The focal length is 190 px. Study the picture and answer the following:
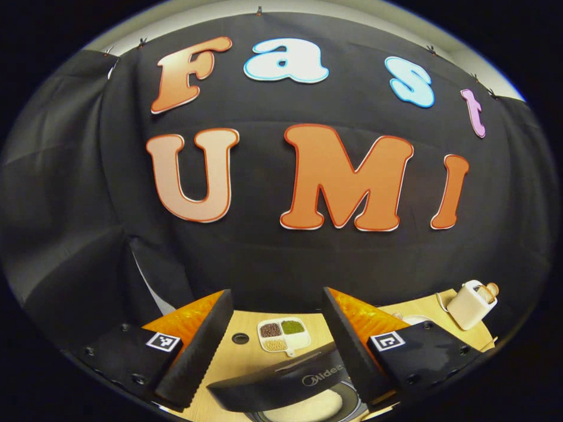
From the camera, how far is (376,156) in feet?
1.420

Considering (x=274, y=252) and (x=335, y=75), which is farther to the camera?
(x=274, y=252)

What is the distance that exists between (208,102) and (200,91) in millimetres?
54

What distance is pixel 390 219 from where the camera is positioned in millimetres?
493

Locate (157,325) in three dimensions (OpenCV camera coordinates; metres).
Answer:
(-0.074, 0.080, 0.077)

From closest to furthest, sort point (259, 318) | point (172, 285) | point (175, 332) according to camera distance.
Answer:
point (175, 332), point (259, 318), point (172, 285)

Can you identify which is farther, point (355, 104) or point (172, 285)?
point (172, 285)

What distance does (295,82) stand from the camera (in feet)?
1.236

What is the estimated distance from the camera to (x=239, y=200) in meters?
0.506

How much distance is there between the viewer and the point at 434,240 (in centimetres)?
50.8

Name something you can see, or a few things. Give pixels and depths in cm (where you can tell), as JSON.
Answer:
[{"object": "pale inner pot", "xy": [309, 409]}, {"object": "lid", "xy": [279, 382]}, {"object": "divided grain tray", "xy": [283, 336], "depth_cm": 49.1}]

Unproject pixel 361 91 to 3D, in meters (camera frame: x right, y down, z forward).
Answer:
(0.213, -0.352, 0.369)

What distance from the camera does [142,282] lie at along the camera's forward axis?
2.082 feet

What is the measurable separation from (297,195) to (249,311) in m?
0.590

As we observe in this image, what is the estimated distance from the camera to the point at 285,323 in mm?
559

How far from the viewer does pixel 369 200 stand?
477mm

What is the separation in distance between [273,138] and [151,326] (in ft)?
1.523

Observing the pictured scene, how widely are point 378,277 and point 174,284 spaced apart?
87.6cm
